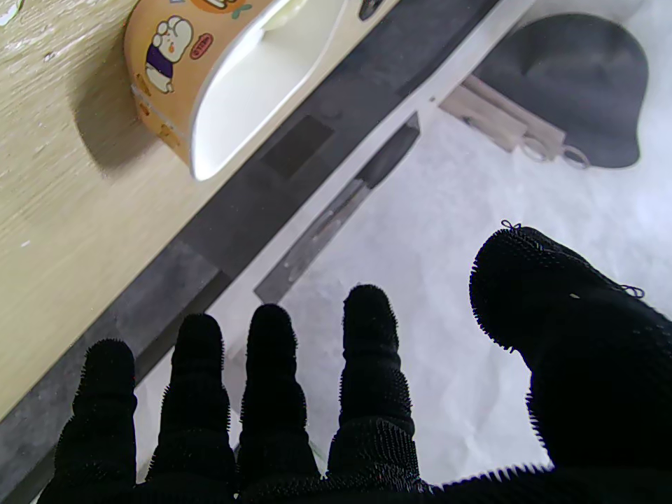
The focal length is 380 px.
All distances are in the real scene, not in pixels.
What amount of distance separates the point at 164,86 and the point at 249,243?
34.1 centimetres

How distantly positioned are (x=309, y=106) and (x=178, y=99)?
47.3 cm

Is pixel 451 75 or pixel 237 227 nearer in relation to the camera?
pixel 237 227

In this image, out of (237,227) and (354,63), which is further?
(354,63)

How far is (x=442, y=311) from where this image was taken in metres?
0.545

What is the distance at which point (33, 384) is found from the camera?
0.358 metres

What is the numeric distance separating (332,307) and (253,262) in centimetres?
12.2

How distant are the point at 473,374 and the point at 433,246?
7.13 inches

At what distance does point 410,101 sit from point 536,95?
0.262 m

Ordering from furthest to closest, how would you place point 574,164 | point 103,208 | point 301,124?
1. point 574,164
2. point 301,124
3. point 103,208

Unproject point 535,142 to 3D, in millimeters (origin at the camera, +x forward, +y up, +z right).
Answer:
(732, 195, 351)

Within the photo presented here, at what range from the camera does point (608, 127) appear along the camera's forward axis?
768 millimetres

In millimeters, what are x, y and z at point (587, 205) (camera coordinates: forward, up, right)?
(693, 77, 413)

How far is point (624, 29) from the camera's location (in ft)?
2.736

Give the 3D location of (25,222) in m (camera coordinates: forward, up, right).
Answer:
(0.197, 0.017, -0.178)

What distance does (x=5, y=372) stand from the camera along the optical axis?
0.288 metres

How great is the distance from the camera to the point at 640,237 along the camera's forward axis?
2.249 feet

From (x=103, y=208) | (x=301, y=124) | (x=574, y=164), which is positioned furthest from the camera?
(x=574, y=164)

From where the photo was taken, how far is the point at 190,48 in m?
0.170

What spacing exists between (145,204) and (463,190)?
493 mm

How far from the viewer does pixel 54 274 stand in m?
0.260

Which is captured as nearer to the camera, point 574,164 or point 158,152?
point 158,152

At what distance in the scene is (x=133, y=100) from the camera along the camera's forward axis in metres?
0.216
